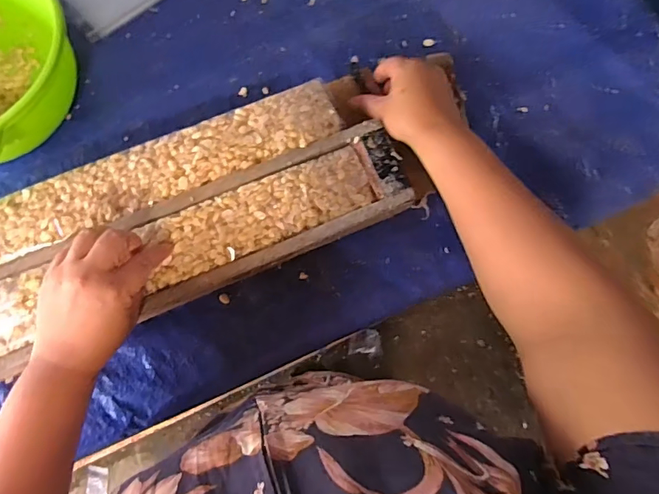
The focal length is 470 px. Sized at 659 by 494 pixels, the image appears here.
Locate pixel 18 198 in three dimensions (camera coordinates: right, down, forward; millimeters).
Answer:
(-282, -44, 407)

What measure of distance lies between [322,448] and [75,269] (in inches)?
8.77

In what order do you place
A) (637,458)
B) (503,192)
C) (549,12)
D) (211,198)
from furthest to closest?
(549,12), (211,198), (503,192), (637,458)

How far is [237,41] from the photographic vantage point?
0.526m

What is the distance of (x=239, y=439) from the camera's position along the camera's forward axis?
0.285 metres

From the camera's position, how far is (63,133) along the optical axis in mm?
473

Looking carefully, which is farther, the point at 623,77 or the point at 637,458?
the point at 623,77

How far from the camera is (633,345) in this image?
0.993 ft

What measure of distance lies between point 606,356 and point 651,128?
0.349 meters

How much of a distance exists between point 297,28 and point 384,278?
0.303m

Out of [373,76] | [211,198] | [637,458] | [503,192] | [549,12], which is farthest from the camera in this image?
[549,12]

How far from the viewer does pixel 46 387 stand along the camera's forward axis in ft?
1.041

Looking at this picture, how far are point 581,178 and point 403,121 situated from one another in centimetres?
20.8

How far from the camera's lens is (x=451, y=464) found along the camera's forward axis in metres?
0.246

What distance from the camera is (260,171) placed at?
17.26 inches

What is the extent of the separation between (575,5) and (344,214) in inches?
15.29

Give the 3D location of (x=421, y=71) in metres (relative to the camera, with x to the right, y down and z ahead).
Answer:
(0.083, -0.162, 0.443)

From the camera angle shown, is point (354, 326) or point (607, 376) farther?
point (354, 326)

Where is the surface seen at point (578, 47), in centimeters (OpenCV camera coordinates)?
(27.8, -22.4, 55.6)

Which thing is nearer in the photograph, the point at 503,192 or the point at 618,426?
the point at 618,426

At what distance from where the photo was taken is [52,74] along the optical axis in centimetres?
41.0

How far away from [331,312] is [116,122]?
0.994 ft

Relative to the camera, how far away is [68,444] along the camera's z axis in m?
0.333
